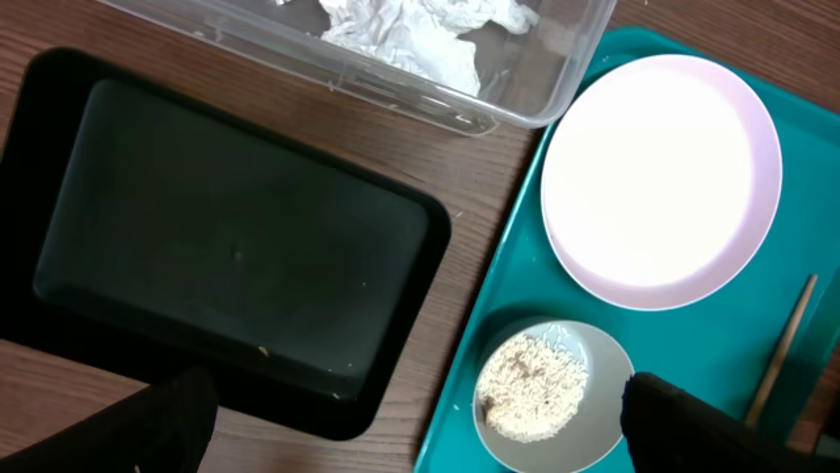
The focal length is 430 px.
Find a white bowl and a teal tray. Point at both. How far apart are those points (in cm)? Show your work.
White bowl: pixel (663, 168), depth ≈ 32.7 cm
Teal tray: pixel (701, 343), depth ≈ 35.9 cm
Difference in the image plane ≈ 15.2 cm
Depth difference = 35.9 − 32.7 = 3.2 cm
Distance = √(difference in the image plane² + depth difference²) = √(15.2² + 3.2²) = 15.5 cm
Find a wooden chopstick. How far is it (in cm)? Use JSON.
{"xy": [782, 347], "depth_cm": 36.6}
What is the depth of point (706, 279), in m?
0.334
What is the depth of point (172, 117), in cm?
29.0
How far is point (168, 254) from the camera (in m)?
0.304
